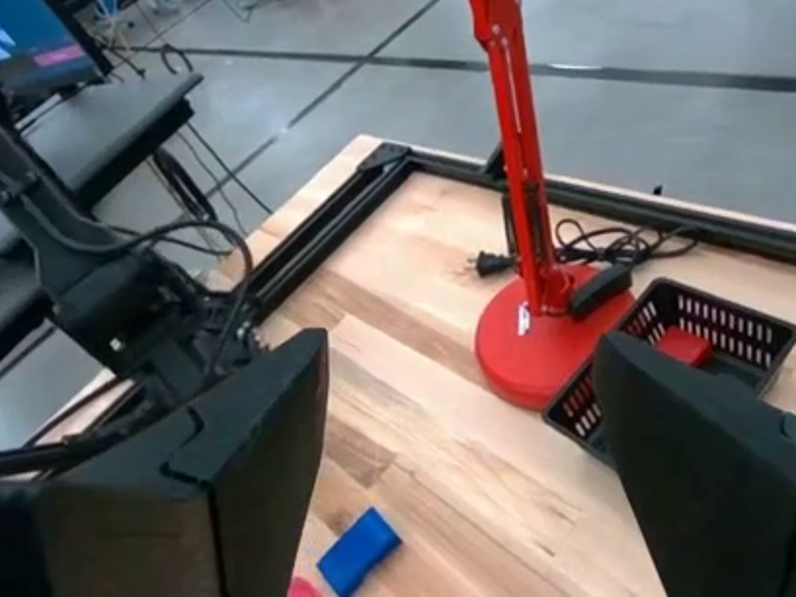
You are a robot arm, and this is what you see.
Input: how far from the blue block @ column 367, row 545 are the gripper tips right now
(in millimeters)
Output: I'd put it at 440 millimeters.
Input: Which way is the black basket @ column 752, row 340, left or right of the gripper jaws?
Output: For the black basket @ column 752, row 340, it's right.
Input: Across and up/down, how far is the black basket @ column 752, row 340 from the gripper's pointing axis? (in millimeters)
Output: Go 246 millimeters to the right and 172 millimeters down.
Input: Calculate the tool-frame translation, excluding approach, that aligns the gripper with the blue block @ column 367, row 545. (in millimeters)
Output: The in-plane displacement from the gripper axis to the blue block @ column 367, row 545 amounts to 41 millimeters to the left and 334 millimeters down.
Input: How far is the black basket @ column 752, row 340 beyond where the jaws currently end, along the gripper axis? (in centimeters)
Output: The black basket @ column 752, row 340: 31.8 centimeters.
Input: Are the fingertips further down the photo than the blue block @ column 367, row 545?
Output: No.
